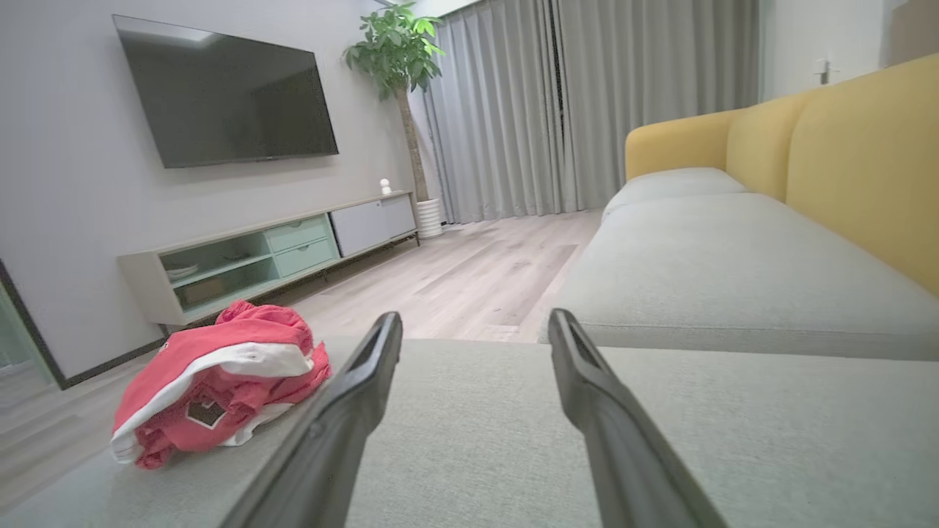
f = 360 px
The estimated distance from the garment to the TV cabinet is 1919 millimeters.
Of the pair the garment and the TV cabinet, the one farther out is the TV cabinet.
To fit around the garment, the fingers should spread 135 millimeters.
